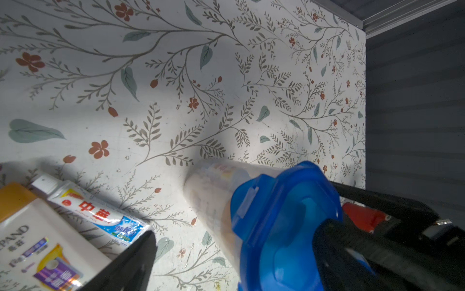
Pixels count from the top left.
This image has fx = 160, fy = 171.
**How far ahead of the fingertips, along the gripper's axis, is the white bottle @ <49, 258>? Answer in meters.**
0.013

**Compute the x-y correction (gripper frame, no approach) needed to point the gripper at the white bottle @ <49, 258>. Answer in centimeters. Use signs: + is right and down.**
[-14.2, 4.2]

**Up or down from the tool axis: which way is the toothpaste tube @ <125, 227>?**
down

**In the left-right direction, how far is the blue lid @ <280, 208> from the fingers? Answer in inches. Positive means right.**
1.0

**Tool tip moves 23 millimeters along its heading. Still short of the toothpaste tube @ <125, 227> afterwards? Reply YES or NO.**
YES.

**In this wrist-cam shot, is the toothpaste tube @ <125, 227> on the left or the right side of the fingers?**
left

